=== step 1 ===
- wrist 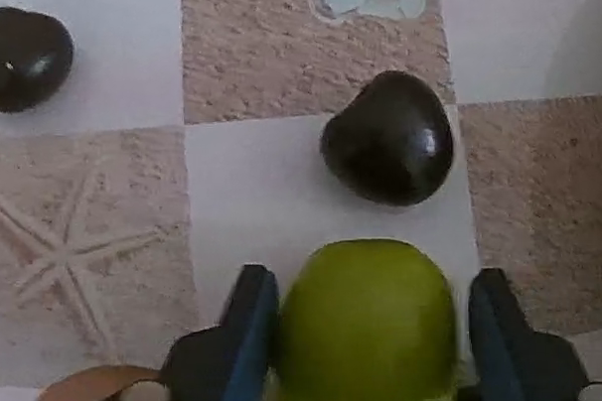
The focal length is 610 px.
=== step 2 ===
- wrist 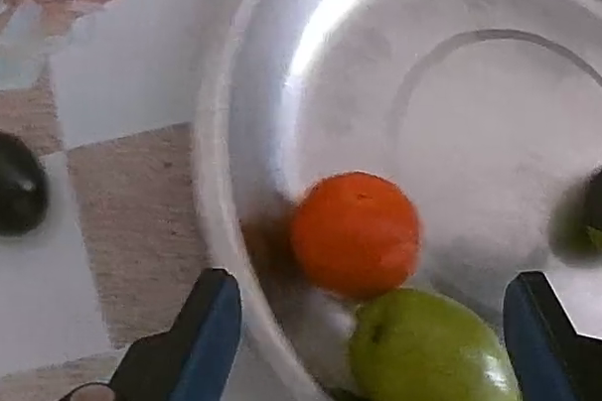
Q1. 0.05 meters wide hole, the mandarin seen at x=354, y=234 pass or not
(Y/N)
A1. Y

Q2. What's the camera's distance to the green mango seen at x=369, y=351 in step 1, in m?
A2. ~0.10 meters

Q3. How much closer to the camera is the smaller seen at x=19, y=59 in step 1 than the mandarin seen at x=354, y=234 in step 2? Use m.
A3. 0.04 meters

